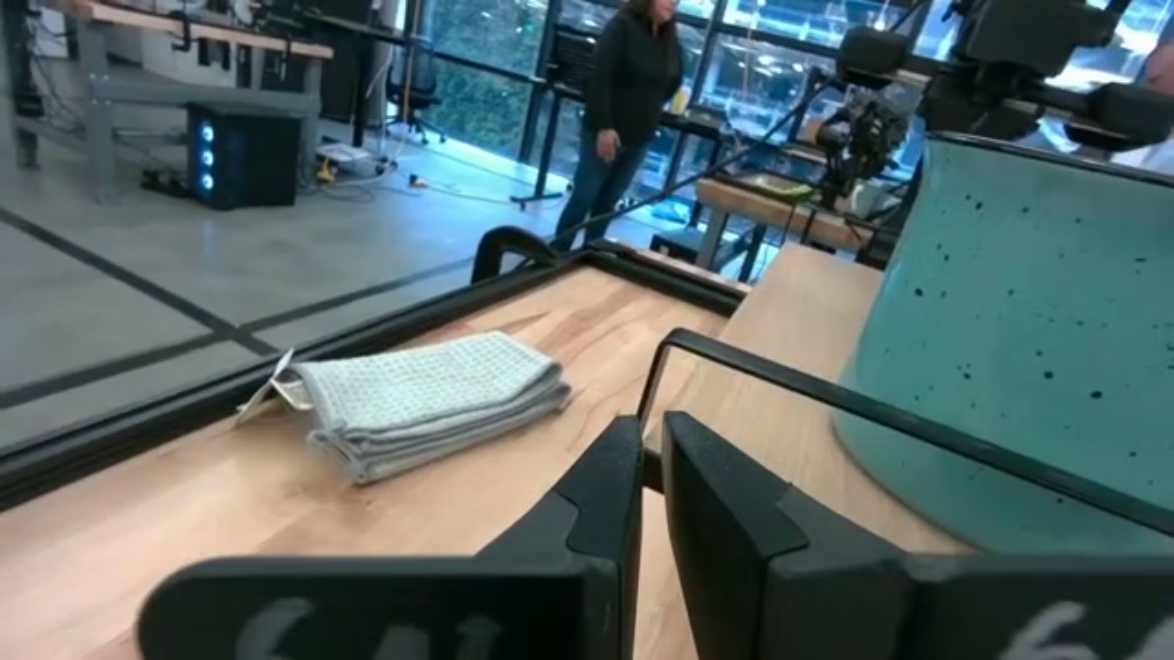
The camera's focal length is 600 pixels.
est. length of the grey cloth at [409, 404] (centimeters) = 18.0
